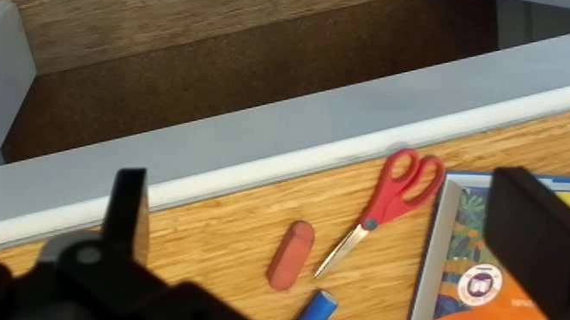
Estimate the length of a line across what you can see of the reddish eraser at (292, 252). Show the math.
Physical span ≈ 5.9 cm
Edge pixels: (274, 289), (307, 223)
Span in pixels = √((307 − 274)² + (289 − 223)²) = 74 px
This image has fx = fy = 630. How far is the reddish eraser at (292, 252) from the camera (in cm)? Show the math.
Distance = focal length × physical span ÷ span in pixels = 630 × 5.9 ÷ 74 = 50.2 cm
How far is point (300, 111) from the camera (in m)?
0.593
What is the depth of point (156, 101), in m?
1.233
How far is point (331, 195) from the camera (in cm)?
50.4
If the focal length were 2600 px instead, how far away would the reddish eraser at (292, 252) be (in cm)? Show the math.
Distance = focal length × physical span ÷ span in pixels = 2600 × 5.9 ÷ 74 = 207.3 cm
